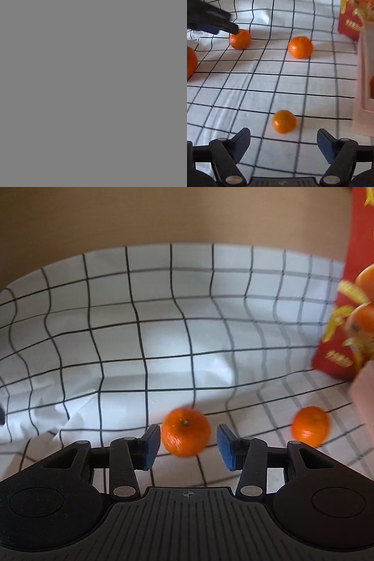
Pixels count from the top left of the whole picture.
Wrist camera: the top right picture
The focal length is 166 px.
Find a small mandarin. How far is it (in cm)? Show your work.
Position in the image: (283, 121)
Edge pixels: (278, 110), (289, 132)
Size in pixels = √((289 - 278)² + (132 - 110)²) = 25 px
True size ≈ 3.0 cm
Distance = focal length · true size / size in pixels = 166 · 3.0 / 25 = 19.9 cm
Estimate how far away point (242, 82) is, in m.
0.280
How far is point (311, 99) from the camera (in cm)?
24.0
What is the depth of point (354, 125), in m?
0.185
